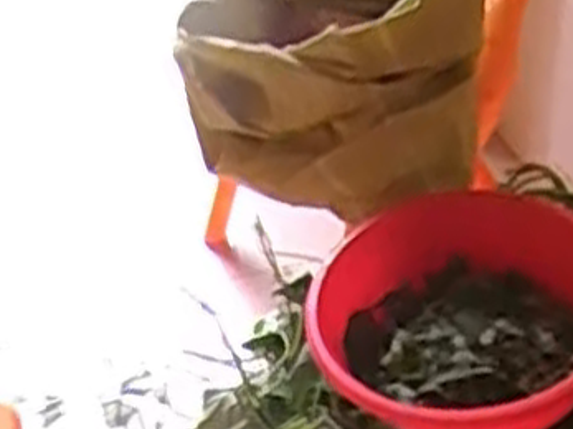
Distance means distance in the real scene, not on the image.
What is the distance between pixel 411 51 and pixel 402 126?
92mm

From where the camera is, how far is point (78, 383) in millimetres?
1470

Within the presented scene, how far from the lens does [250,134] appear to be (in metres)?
1.39

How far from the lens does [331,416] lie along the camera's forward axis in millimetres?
1207

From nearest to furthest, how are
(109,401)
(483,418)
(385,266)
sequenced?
(483,418) < (385,266) < (109,401)

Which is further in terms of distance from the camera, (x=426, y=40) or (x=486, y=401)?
(x=426, y=40)

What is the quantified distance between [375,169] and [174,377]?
1.181ft

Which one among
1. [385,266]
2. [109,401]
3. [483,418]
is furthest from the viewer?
[109,401]

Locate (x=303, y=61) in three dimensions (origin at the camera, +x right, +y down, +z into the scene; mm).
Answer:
(18, -173, 1312)

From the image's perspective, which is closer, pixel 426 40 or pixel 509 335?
pixel 509 335

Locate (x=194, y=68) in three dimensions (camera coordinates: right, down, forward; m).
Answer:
(-0.112, -0.178, 1.392)

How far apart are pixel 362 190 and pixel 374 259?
154mm

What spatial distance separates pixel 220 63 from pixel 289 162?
0.15 metres

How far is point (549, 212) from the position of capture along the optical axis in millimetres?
1247

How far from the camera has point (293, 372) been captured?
1301 mm

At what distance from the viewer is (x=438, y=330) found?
47.02 inches

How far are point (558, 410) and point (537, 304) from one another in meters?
0.16

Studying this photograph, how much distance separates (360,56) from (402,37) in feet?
0.17

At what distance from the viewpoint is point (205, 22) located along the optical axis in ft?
4.89

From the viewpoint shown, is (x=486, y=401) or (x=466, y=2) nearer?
(x=486, y=401)

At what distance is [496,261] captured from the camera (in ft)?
4.12

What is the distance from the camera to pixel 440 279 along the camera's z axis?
1262mm

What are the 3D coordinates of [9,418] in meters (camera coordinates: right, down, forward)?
(-0.250, 0.184, 1.020)
